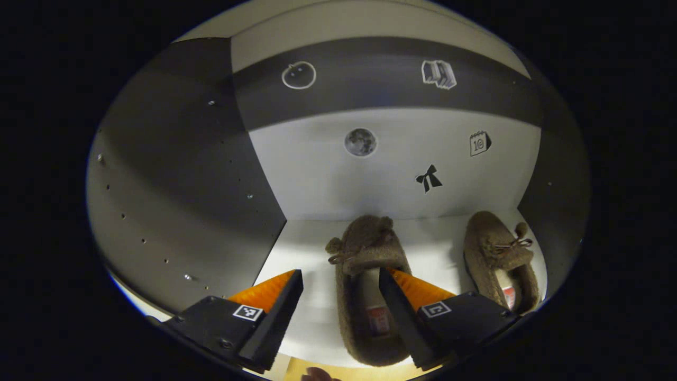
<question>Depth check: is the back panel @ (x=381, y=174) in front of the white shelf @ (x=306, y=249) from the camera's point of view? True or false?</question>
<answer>True.</answer>
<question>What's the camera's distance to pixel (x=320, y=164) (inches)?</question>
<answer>8.7 inches.</answer>
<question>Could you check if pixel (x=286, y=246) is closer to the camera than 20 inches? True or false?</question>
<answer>True.</answer>
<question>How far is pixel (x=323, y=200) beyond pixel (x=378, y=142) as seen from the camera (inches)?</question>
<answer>3.1 inches.</answer>
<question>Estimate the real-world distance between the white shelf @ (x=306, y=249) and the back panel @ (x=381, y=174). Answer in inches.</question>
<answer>6.7 inches.</answer>
